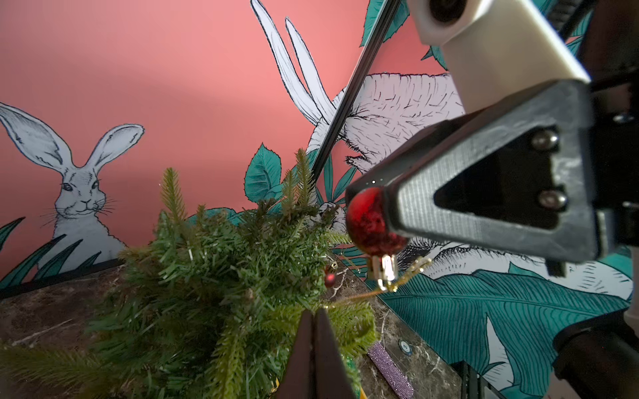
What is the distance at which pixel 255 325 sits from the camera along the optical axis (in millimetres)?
131

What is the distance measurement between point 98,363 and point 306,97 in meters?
0.678

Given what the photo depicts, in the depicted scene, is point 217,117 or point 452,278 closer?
point 217,117

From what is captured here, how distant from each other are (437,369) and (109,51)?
37.99 inches

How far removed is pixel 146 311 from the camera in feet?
0.553

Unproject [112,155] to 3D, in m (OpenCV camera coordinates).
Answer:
(-0.368, -0.065, 0.409)

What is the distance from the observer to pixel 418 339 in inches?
26.55

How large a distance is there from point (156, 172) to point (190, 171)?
72mm

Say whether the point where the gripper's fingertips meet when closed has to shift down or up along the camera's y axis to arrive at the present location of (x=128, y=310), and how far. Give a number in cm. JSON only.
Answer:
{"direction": "down", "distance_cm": 3.0}

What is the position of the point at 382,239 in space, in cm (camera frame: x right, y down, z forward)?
(2.7, 1.7, 8.7)

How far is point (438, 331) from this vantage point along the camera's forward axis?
2.337ft

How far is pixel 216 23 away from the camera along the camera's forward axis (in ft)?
1.390

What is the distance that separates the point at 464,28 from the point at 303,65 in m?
0.595

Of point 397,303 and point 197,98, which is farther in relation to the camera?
point 397,303

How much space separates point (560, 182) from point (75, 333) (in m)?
0.586

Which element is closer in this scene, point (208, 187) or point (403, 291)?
point (208, 187)

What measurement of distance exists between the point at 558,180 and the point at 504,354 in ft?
2.667

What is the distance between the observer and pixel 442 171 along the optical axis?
0.250ft

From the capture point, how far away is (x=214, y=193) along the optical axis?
0.625 m

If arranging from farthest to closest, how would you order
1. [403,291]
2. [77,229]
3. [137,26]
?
[403,291], [77,229], [137,26]

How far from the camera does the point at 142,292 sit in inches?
6.57

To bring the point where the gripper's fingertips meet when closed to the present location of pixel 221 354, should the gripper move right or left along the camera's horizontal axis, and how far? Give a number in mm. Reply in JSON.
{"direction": "left", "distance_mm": 56}

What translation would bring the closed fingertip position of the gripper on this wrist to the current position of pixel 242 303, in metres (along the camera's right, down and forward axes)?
(-0.040, 0.007, 0.030)

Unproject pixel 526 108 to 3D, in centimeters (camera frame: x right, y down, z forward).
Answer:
(7.2, -2.7, 7.6)

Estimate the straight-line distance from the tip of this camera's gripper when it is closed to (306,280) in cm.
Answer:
4.7

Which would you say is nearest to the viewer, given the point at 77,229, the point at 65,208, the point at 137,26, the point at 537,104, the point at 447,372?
the point at 537,104

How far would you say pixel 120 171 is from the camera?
0.430 meters
